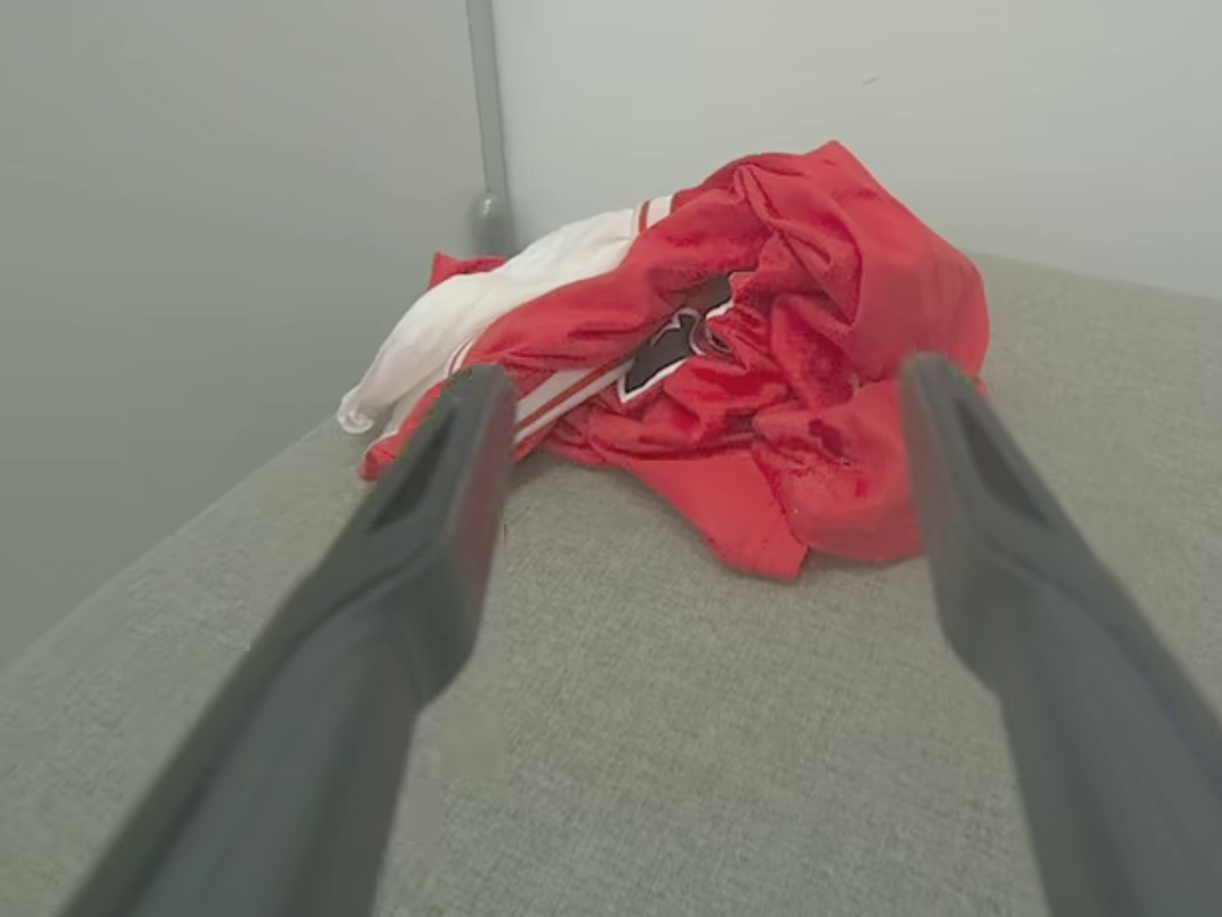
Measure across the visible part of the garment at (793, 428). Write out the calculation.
True span ≈ 14.8 cm
Edge pixels: (646, 218), (886, 559)
Apparent span = √((886 − 646)² + (559 − 218)²) = 417 px
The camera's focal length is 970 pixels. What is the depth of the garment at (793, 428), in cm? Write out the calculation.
Depth = focal length × true span ÷ apparent span = 970 × 14.8 ÷ 417 = 34.4 cm
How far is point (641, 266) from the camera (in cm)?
33.3
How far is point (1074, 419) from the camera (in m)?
0.377
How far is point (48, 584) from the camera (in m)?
0.610
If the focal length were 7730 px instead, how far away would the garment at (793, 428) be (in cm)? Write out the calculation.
Depth = focal length × true span ÷ apparent span = 7730 × 14.8 ÷ 417 = 274.4 cm
